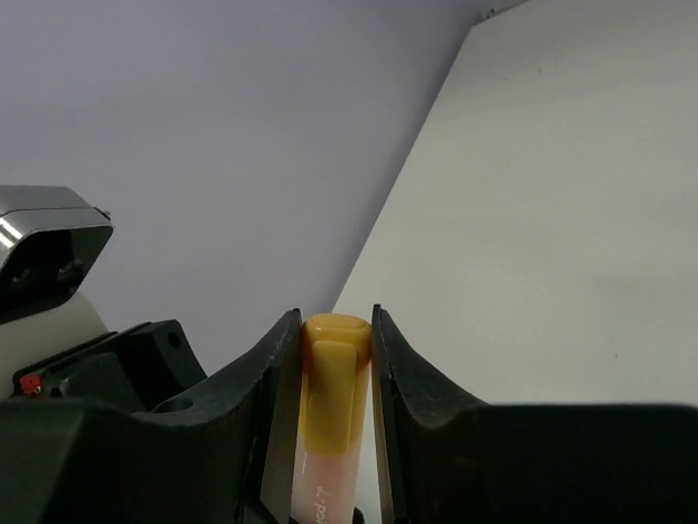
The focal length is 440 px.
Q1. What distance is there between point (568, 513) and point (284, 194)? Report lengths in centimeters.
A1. Approx. 58.1 cm

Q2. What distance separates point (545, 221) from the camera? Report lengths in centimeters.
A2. Approx. 37.7 cm

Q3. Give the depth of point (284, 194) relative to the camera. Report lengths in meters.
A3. Approx. 0.591 m

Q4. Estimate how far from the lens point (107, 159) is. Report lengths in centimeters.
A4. Approx. 48.8 cm

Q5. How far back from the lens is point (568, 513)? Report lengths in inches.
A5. Approx. 1.1 in

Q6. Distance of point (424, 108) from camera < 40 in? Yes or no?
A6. Yes

